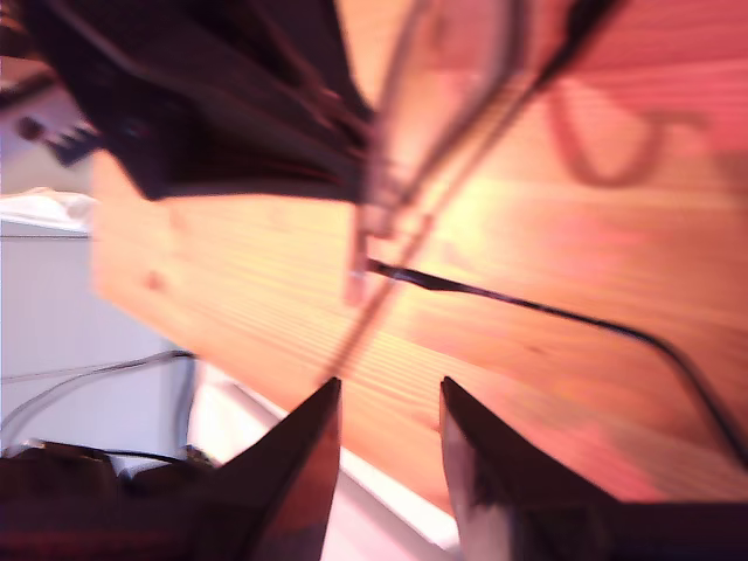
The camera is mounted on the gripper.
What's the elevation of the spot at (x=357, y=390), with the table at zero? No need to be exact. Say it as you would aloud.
zero centimetres

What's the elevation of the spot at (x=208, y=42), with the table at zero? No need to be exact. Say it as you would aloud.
seventeen centimetres

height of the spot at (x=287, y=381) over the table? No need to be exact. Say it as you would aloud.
zero centimetres

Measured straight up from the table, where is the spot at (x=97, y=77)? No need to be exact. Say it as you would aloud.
eighteen centimetres

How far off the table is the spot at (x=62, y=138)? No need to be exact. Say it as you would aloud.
nineteen centimetres

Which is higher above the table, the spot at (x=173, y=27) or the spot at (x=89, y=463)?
the spot at (x=173, y=27)

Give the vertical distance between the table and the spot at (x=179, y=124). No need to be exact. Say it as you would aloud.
sixteen centimetres

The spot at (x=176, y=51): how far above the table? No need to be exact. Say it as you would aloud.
seventeen centimetres

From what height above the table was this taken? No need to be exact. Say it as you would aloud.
twenty-three centimetres

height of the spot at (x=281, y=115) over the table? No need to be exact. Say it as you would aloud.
sixteen centimetres

